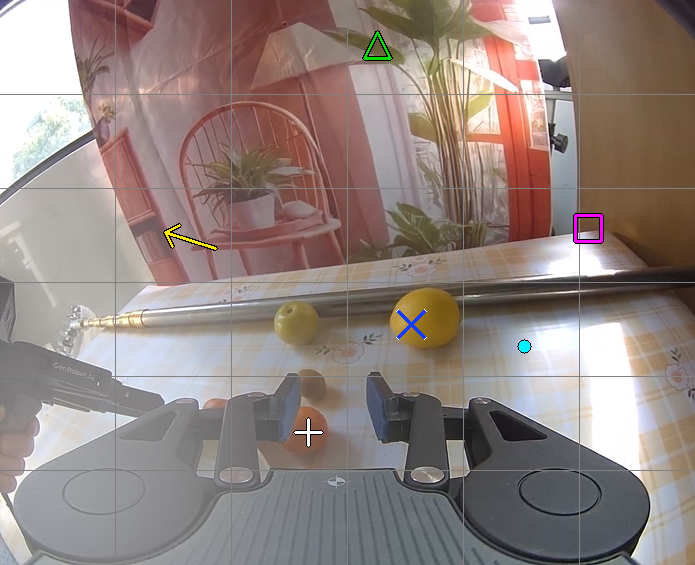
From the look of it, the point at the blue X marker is 0.270 m from the camera.
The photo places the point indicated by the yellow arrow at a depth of 0.903 m.
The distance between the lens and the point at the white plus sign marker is 0.218 m.
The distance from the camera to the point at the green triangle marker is 0.486 m.
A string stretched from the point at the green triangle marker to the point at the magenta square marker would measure 0.524 m.
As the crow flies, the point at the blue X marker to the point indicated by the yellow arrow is 0.896 m.
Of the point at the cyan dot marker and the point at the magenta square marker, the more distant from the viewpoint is the point at the magenta square marker.
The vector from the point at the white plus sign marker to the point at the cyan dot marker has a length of 0.200 m.
